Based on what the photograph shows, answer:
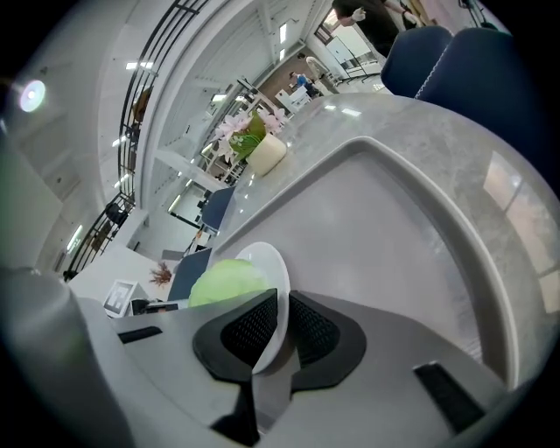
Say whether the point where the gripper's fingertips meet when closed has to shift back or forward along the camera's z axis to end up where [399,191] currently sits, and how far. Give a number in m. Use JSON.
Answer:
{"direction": "back", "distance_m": 0.023}

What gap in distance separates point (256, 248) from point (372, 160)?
0.16 m

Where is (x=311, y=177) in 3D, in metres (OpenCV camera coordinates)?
(0.039, -0.065, 0.163)

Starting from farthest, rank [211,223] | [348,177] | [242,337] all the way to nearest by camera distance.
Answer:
[211,223], [348,177], [242,337]

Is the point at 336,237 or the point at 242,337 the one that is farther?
the point at 336,237

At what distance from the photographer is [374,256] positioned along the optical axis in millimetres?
80

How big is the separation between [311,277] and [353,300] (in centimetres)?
3.9

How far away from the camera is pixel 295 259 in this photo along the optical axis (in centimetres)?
13.3

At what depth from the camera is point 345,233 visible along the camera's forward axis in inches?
4.20

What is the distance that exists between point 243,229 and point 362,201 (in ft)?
0.63

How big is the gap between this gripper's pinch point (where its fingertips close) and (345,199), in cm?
10.8

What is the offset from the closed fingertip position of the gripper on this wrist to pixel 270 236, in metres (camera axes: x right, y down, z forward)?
(-0.007, -0.040, 0.075)

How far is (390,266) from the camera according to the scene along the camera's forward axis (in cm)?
6.9

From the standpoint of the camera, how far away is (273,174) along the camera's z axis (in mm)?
326

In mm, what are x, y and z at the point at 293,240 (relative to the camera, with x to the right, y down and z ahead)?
(14, 15, 148)

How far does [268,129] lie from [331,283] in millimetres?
391

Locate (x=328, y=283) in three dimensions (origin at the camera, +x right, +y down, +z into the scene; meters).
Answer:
(0.037, 0.044, 0.097)

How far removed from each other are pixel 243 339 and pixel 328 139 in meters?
0.29

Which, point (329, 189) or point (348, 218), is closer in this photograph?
point (348, 218)

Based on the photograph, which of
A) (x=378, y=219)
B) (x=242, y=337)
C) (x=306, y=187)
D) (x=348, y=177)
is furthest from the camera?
(x=306, y=187)

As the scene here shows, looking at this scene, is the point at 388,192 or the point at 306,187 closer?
the point at 388,192

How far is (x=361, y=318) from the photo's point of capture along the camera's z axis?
0.256ft

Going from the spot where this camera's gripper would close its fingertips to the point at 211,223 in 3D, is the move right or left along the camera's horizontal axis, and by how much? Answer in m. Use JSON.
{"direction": "left", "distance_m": 0.343}

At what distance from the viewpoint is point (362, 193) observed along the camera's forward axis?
0.11 meters

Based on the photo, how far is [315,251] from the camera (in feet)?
0.40

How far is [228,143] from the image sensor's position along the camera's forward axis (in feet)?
0.91

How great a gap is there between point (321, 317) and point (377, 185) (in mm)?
116
